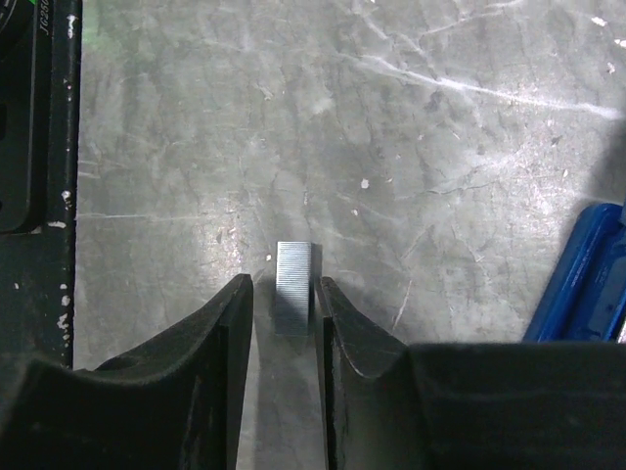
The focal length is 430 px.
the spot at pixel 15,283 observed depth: 6.7 in
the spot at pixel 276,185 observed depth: 6.3 in
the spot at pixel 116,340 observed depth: 6.4 in
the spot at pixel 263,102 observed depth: 6.5 in
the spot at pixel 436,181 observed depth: 6.0 in
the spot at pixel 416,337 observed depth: 5.8 in
